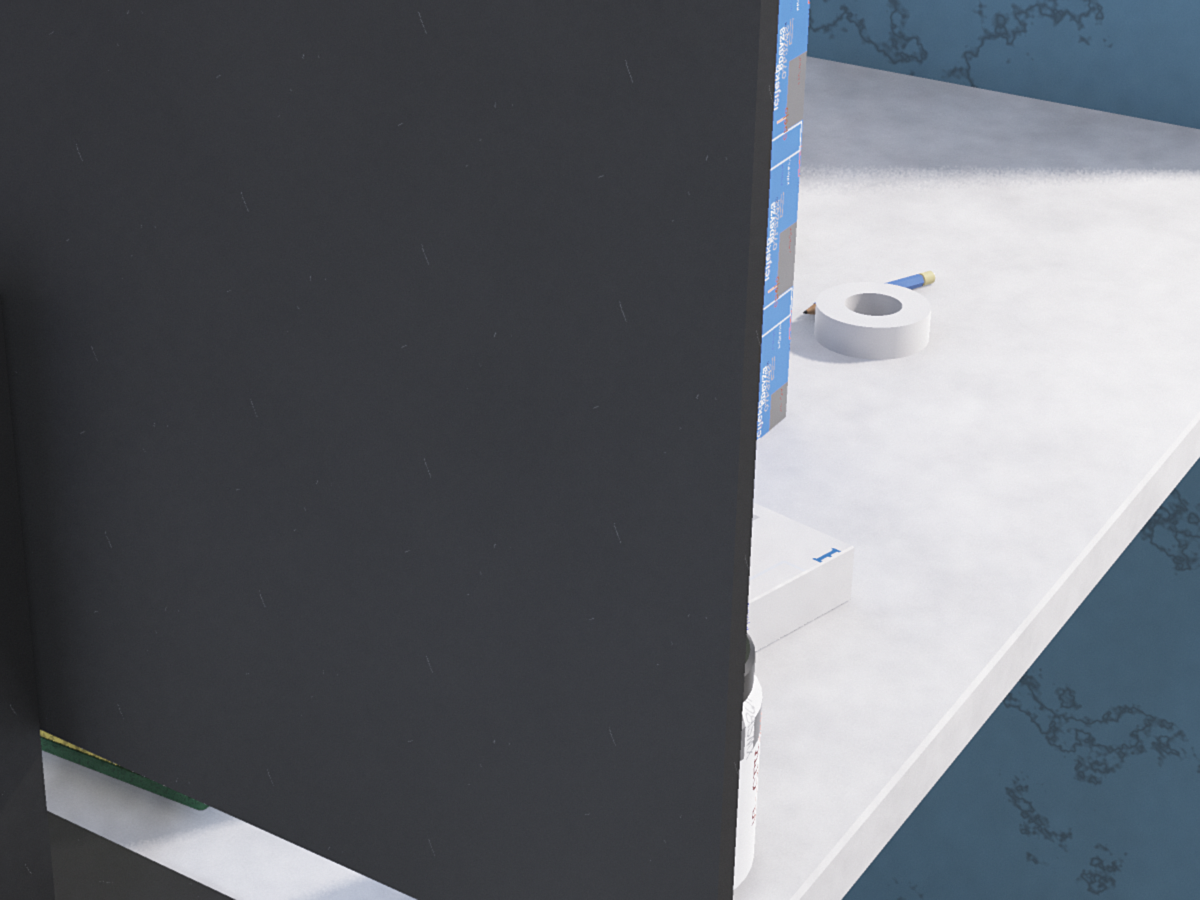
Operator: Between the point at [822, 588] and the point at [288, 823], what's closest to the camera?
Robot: When the point at [822, 588] and the point at [288, 823] are compared by distance to the camera, the closer is the point at [288, 823].
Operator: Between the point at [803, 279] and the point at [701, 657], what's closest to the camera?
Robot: When the point at [803, 279] and the point at [701, 657] are compared by distance to the camera, the closer is the point at [701, 657].
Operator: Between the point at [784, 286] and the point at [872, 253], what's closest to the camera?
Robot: When the point at [784, 286] and the point at [872, 253] are compared by distance to the camera, the closer is the point at [784, 286].
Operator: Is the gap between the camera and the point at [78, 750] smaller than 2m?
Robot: yes
